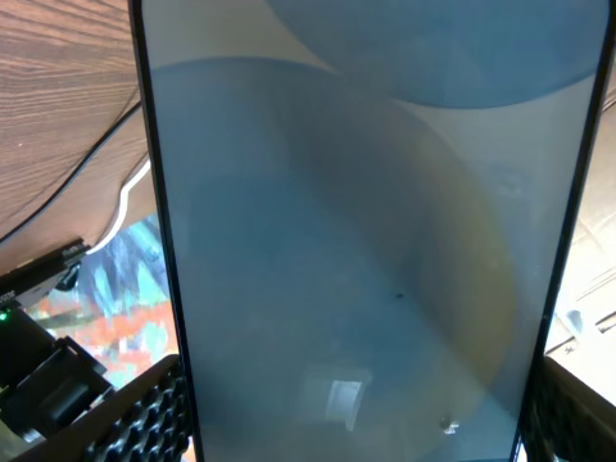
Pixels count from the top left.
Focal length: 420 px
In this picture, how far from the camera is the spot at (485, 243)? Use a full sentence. The camera is separated from the spot at (485, 243) by 7.2 centimetres.
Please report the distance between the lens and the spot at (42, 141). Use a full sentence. Along the camera's viewing axis, the spot at (42, 141) is 31.4 centimetres out.
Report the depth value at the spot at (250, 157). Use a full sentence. Along the camera's viewing axis, the spot at (250, 157) is 7.2 centimetres out.
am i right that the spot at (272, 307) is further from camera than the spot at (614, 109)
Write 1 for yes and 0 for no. 0
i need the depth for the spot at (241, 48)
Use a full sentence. In camera coordinates, the spot at (241, 48) has a depth of 6.7 centimetres.
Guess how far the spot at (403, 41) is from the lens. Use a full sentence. Along the camera's viewing axis, the spot at (403, 41) is 6.3 centimetres out.
